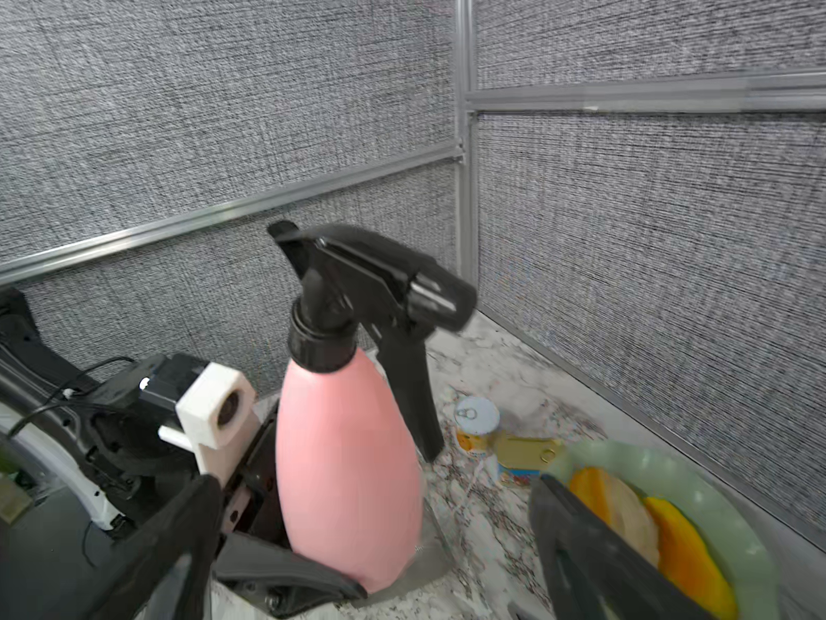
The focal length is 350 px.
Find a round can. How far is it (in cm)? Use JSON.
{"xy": [478, 416], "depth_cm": 58.2}
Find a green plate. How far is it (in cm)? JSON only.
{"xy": [646, 468], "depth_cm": 48.1}
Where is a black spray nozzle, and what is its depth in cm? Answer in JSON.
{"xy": [375, 285], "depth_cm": 11.7}
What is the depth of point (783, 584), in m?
0.40
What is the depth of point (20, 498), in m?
0.63
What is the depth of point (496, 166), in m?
0.77
